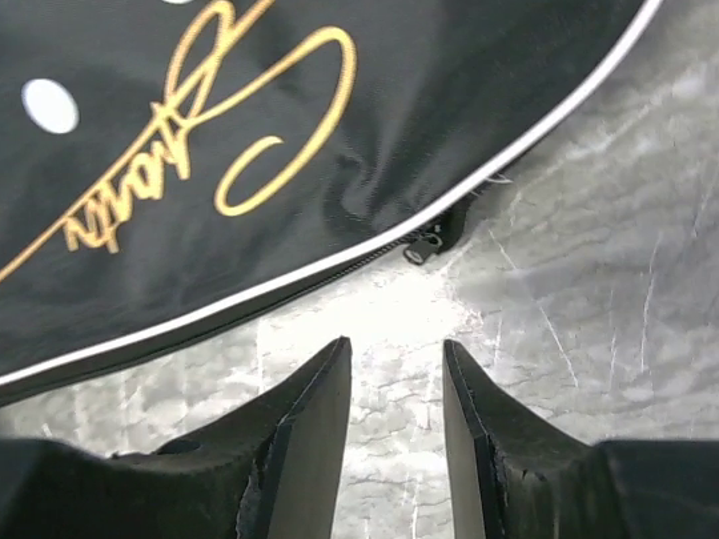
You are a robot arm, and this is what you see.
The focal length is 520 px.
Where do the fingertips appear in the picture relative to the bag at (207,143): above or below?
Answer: below
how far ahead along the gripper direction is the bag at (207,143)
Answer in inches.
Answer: 3.2 inches
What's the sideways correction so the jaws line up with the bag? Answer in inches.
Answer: 2.8 inches left
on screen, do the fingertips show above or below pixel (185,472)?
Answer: above
